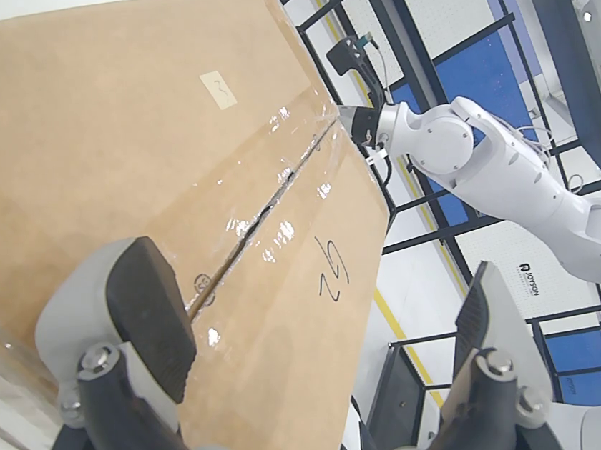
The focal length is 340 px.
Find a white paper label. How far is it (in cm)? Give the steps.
Pixel: (213, 81)
Edge pixels: (208, 73), (229, 106)
Size in pixels = √((229 − 208)² + (106 − 73)²) = 39 px
Actual size ≈ 2.0 cm
Depth = focal length × actual size / size in pixels = 340 × 2.0 / 39 = 17.4 cm
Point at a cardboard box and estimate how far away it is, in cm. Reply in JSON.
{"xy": [28, 143], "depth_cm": 10.2}
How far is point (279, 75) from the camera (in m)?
0.25
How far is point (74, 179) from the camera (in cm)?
11.2
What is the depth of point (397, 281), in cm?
230.7
